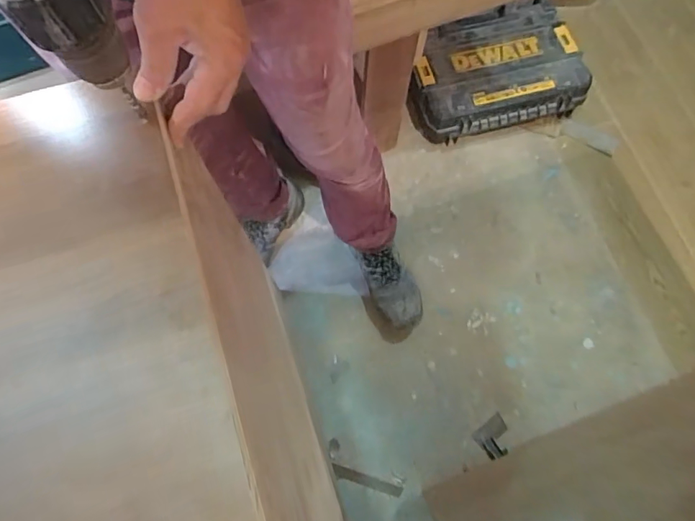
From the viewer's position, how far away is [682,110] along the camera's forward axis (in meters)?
1.305

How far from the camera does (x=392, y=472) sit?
39.60 inches

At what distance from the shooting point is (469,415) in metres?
1.044

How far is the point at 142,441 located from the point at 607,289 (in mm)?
1113

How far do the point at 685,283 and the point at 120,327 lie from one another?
49.92 inches

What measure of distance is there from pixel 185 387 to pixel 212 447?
43 millimetres

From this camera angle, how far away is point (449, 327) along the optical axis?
3.594ft

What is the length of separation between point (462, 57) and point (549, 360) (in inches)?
29.96

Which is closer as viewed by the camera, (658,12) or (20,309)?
(20,309)

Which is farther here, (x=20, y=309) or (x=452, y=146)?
(x=452, y=146)

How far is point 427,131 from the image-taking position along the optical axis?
122.1 centimetres

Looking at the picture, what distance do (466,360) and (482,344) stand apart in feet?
0.177

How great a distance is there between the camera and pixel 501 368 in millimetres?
1073

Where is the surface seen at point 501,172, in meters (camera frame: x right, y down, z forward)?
(0.398, -0.228, 1.208)

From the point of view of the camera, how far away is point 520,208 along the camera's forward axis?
3.816 ft

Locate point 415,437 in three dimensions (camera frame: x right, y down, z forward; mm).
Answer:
(150, 391, 1031)

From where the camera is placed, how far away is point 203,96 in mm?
368

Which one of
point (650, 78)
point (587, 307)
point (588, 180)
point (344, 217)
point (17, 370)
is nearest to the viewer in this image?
point (17, 370)

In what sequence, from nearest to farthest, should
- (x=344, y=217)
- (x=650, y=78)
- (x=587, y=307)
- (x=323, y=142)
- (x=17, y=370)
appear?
1. (x=17, y=370)
2. (x=323, y=142)
3. (x=344, y=217)
4. (x=587, y=307)
5. (x=650, y=78)

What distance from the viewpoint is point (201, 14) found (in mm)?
338

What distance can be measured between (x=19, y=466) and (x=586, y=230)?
1190 millimetres

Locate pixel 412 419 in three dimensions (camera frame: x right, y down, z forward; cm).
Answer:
(14.5, 35.5, 104.3)

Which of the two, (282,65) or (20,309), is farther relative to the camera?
(282,65)
